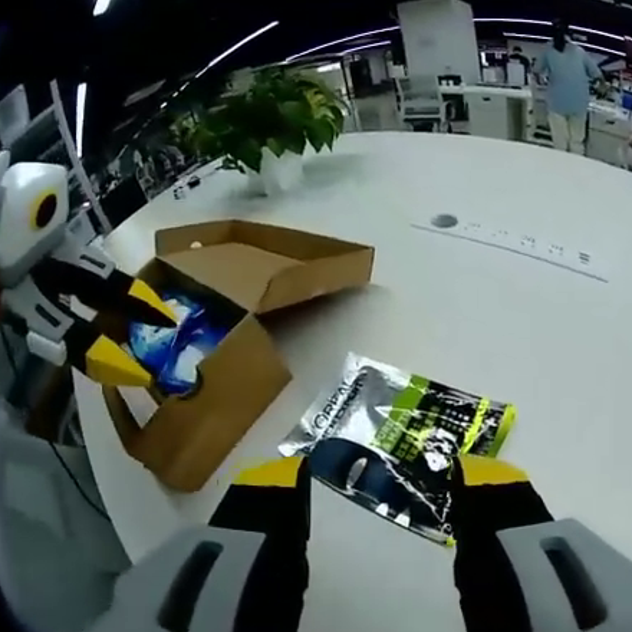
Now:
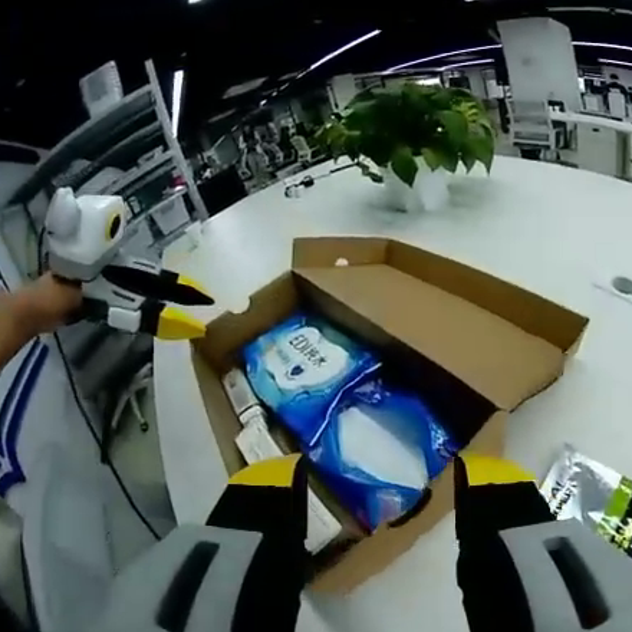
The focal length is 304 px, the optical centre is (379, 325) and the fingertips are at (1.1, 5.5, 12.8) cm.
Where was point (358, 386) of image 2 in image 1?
[193, 329]
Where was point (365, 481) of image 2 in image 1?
[182, 385]
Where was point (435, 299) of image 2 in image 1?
[260, 259]
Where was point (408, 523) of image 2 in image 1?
[196, 399]
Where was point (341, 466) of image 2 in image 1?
[169, 378]
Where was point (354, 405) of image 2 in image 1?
[189, 343]
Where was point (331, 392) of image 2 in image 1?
[175, 338]
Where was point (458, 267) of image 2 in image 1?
[281, 232]
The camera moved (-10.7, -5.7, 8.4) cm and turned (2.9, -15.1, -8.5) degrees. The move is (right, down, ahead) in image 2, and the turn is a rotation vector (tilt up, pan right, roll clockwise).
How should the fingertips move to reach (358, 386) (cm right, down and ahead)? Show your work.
Match in image 1: (193, 329)
Lens distortion: too large to triangulate
Depth by eye ~ 24.9 cm
Right of the camera = (x - centre x) * depth / focal length = (358 - 379) * 24.9 / 304 = -1.7 cm
Down from the camera = (y - centre y) * depth / focal length = (386 - 325) * 24.9 / 304 = 5.0 cm
From the fingertips = (right, down, depth) - fingertips = (-1.7, 5.0, 24.9) - (1.1, 5.5, 12.8) = (-2.8, -0.5, 12.1) cm
Would closing now pinch that exact spot? no
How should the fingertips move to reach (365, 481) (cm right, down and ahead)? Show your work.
Match in image 1: (182, 385)
Lens distortion: too large to triangulate
Depth by eye ~ 17.5 cm
Right of the camera ~ -0.9 cm
Down from the camera ~ 10.0 cm
From the fingertips = (right, down, depth) - fingertips = (-0.9, 10.0, 17.5) - (1.1, 5.5, 12.8) = (-2.0, 4.5, 4.7) cm
Would closing now pinch that exact spot? no
